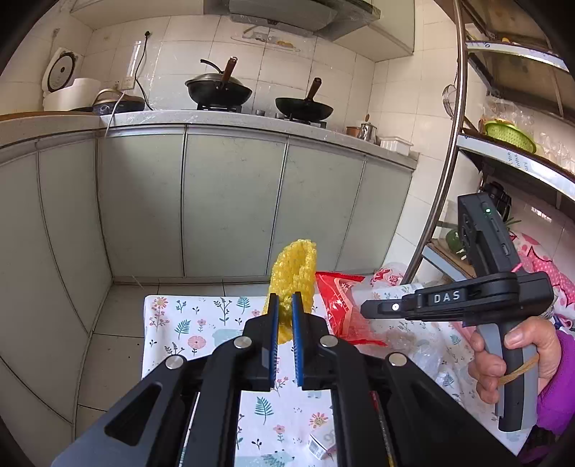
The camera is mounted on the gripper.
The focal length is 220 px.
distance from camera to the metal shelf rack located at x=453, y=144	19.6 inches.
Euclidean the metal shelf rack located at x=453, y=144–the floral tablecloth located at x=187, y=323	32.1 inches.
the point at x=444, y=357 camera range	10.2 inches.
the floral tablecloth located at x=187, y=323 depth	10.1 inches.
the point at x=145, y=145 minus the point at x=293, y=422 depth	18.0 inches.
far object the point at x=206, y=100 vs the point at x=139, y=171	The point at x=206, y=100.
